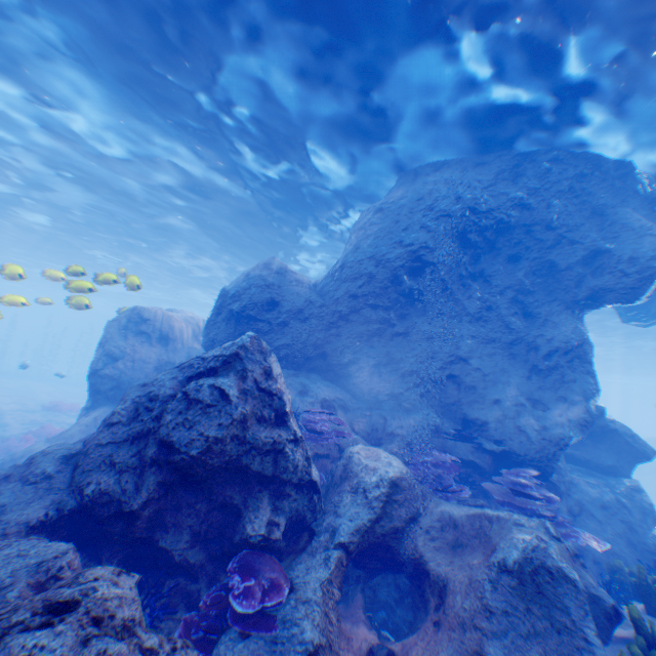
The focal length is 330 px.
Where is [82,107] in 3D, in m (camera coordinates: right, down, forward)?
(-8.65, -7.79, 11.56)

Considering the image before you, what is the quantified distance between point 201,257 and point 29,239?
15625mm

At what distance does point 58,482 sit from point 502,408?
9.86m

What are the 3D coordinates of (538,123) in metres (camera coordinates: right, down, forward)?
(6.05, -5.87, 9.42)

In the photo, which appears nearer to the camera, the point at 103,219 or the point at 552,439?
the point at 552,439

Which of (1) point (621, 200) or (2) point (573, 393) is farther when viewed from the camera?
(1) point (621, 200)

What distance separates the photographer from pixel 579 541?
260 inches

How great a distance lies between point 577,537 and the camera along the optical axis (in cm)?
674

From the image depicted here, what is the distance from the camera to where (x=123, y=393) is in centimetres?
1132

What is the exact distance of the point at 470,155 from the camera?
36.1 feet

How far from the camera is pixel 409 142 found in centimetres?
1088

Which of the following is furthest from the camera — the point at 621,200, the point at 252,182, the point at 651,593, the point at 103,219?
the point at 103,219

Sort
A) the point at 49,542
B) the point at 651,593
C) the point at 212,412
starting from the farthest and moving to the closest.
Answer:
1. the point at 651,593
2. the point at 212,412
3. the point at 49,542

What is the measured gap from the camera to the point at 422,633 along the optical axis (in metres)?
4.71

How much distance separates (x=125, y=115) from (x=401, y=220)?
10436 mm

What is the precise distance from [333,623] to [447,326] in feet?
26.5

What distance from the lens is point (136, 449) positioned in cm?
459

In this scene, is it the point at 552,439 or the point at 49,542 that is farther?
the point at 552,439

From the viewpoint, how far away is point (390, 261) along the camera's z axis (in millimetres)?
10125

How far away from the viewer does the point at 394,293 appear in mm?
10367

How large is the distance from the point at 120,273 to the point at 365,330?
11279mm

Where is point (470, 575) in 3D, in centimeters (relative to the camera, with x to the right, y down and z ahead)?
(210, 364, 483)

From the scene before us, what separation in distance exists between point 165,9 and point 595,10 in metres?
9.54
